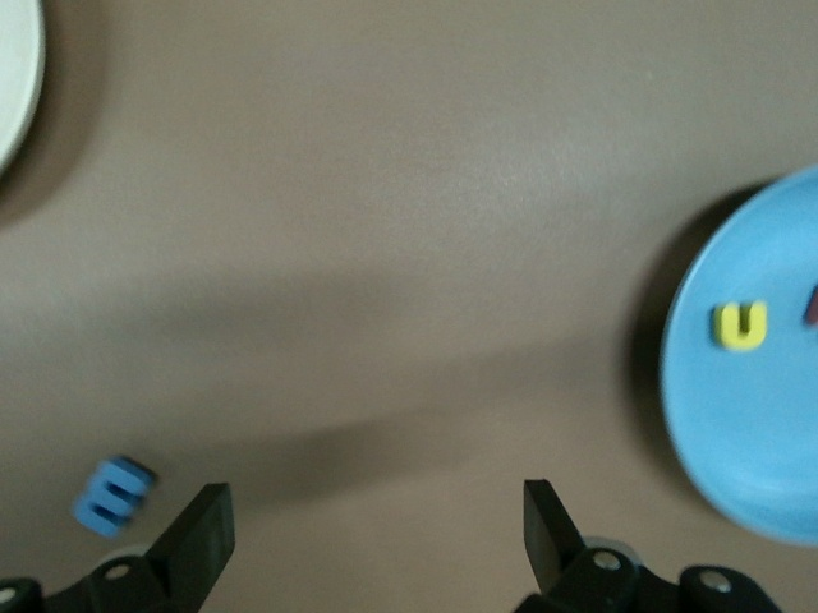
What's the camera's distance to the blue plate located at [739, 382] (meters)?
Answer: 0.265 meters
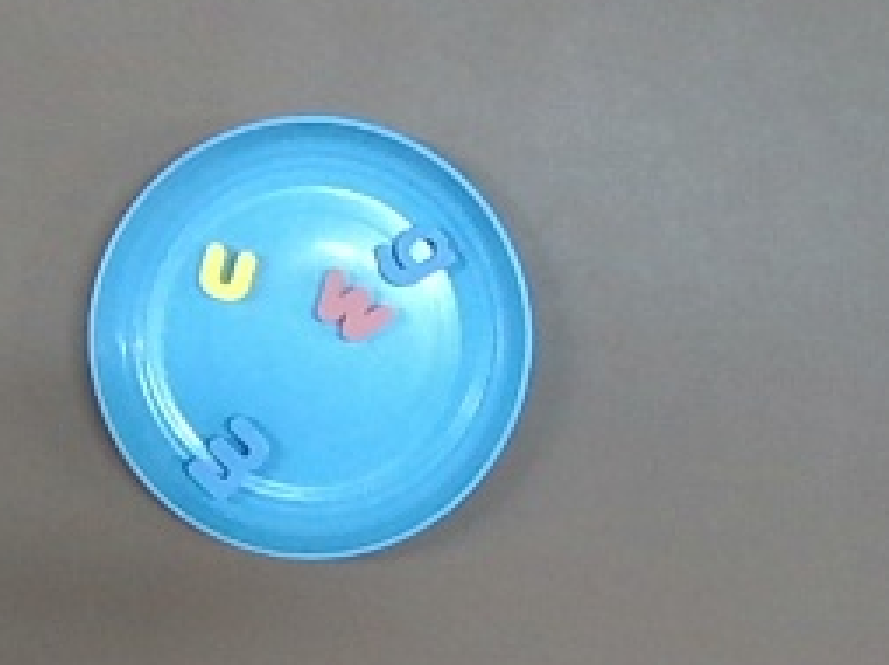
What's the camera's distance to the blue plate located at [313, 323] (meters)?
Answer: 0.621 meters
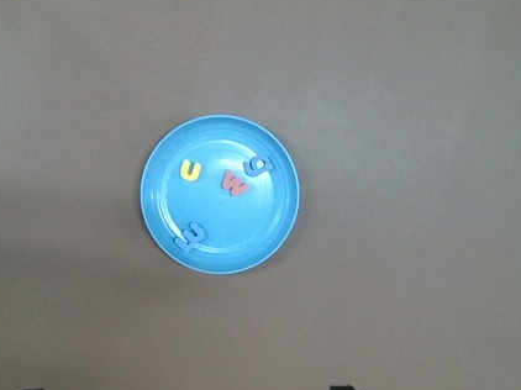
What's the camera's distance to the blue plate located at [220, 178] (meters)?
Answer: 0.609 meters
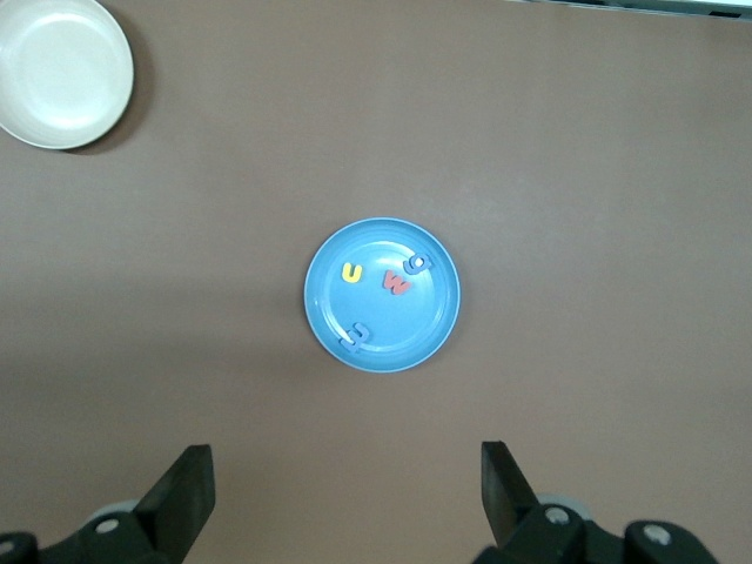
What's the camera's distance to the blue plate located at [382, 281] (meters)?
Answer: 0.596 meters
